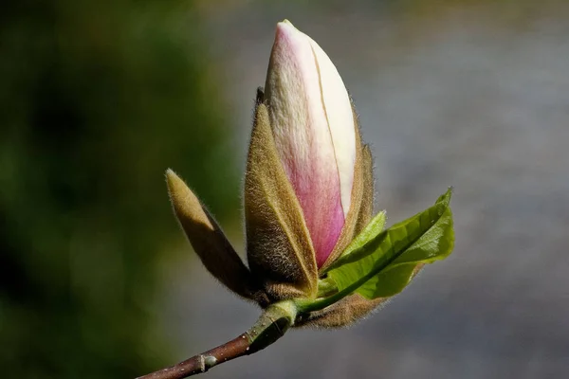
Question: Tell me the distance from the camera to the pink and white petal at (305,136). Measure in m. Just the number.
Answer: 0.309

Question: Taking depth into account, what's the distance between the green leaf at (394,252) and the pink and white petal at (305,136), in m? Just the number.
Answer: 0.033

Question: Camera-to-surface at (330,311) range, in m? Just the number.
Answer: 0.320

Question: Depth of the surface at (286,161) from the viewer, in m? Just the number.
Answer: 0.310

